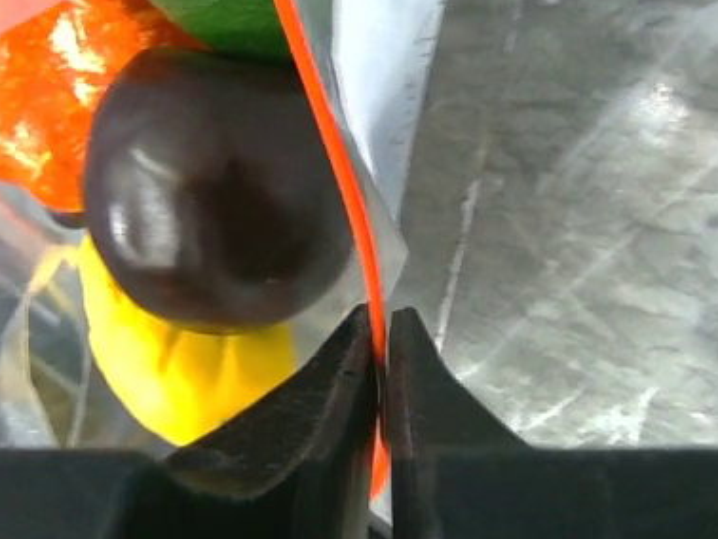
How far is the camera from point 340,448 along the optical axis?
0.267ft

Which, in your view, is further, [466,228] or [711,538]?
[466,228]

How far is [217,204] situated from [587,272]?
0.427 feet

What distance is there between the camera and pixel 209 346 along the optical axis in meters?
0.18

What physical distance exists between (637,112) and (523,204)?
0.160ft

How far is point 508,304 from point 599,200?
55 millimetres

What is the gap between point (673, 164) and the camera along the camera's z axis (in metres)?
0.20

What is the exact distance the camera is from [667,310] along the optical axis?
220mm

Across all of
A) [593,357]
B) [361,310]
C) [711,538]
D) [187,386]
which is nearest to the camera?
[711,538]

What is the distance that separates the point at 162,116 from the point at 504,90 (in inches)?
4.45

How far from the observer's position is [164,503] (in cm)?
3.5

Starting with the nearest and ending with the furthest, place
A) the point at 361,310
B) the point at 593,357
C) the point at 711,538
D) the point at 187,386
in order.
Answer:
the point at 711,538, the point at 361,310, the point at 187,386, the point at 593,357

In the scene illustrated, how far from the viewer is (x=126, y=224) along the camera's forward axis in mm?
155

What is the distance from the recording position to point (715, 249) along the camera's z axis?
0.20 m

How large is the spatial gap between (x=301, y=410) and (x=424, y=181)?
17.3cm

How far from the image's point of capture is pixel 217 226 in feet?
0.50

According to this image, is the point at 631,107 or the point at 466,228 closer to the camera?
the point at 631,107

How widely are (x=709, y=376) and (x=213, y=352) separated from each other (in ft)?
0.48

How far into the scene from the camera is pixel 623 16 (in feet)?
0.63

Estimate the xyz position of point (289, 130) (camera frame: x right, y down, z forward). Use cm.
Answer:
(-1.4, -2.9, 15.5)

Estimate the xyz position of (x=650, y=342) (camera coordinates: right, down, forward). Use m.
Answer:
(0.091, 0.023, 0.228)

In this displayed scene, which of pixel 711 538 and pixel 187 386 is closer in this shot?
pixel 711 538

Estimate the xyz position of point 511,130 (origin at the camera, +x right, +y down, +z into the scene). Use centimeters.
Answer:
(4.8, -4.3, 22.7)
